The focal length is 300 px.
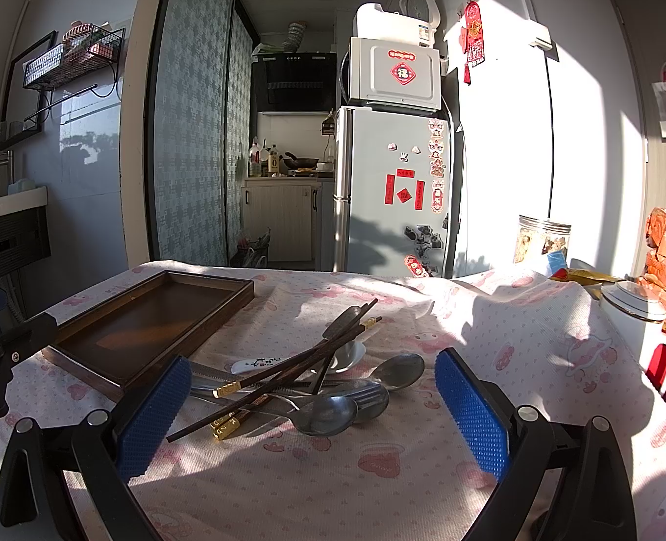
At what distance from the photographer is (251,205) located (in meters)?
2.17

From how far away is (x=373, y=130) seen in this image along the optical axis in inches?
34.65

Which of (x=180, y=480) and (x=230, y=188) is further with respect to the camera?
(x=230, y=188)

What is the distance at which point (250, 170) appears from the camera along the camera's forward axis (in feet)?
7.19

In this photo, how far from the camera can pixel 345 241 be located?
3.260ft

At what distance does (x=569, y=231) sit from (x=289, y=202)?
2002 millimetres

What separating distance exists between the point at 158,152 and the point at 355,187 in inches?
29.14

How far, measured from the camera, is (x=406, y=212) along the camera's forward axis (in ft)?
3.17

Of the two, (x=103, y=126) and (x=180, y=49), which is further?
(x=180, y=49)

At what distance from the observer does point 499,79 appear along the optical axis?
643mm

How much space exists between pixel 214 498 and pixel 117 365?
178mm

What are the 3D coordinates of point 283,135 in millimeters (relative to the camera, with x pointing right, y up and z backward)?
(-420, 1189, -2447)

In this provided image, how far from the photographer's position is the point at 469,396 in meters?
0.08

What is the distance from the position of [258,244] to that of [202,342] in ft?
5.63

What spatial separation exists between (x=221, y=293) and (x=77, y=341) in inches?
8.96

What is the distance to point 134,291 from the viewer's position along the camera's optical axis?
384 millimetres

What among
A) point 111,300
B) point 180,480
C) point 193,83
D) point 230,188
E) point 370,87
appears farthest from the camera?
point 230,188

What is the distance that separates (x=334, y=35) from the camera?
1.98m

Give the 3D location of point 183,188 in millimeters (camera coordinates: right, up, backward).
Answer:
(-663, 364, -1186)

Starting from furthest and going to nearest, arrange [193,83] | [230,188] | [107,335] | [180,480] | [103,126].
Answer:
[230,188]
[193,83]
[103,126]
[107,335]
[180,480]

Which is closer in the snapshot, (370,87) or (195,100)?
(370,87)

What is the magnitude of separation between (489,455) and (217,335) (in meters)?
0.32

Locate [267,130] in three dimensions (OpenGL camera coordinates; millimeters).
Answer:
(-567, 1248, -2433)
